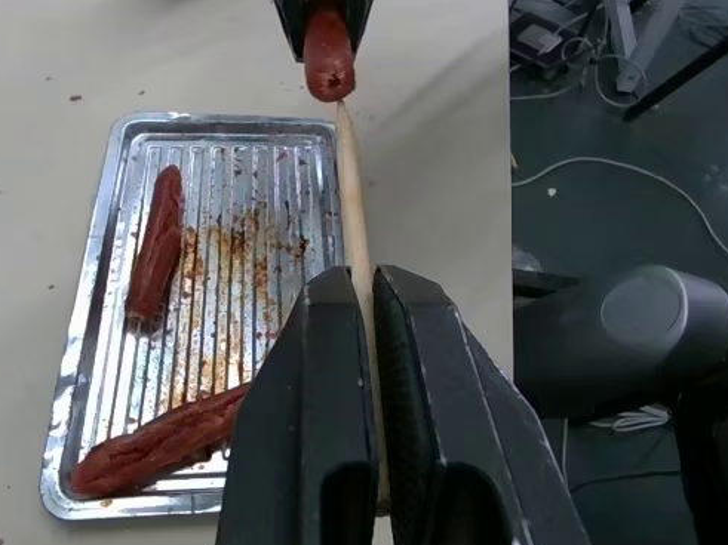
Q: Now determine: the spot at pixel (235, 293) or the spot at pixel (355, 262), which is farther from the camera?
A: The spot at pixel (235, 293).
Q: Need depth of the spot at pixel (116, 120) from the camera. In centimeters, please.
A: About 34.0 cm.
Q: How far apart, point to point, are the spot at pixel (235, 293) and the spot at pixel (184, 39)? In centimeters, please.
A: About 22.4 cm.
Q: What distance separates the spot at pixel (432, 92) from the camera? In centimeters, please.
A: About 39.1 cm.
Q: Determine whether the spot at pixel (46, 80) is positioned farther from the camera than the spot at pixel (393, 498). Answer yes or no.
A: Yes.
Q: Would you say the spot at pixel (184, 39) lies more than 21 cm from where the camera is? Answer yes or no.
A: Yes.
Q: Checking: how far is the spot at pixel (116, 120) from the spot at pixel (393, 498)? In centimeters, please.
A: About 33.2 cm.
